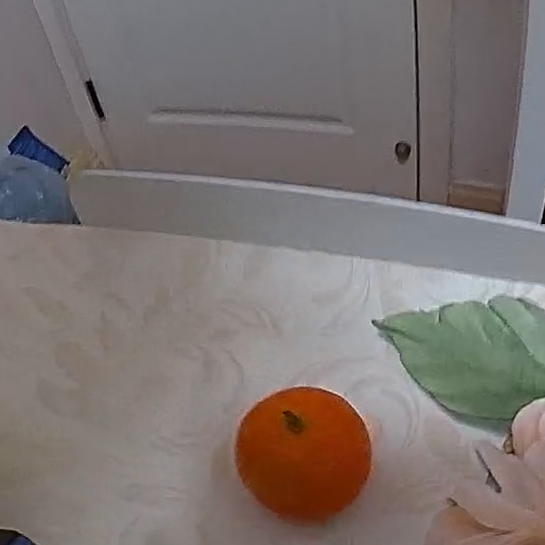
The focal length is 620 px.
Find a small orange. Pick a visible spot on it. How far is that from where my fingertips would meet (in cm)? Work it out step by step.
Where the fingertips would meet: pixel (300, 534), depth ≈ 12.9 cm
Small orange: pixel (303, 451), depth ≈ 16.3 cm
Ahead = object depth - fingertip depth = 16.3 - 12.9 = 3.4 cm
Right of the fingertips ≈ 0.1 cm
Down from the fingertips ≈ -1.3 cm
Distance = sqrt(ahead^2 + right^2 + down^2) = sqrt(3.4^2 + 0.1^2 + (-1.3)^2) = 3.6 cm
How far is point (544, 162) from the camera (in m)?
0.247
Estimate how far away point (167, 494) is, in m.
0.190
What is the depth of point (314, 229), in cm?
21.9
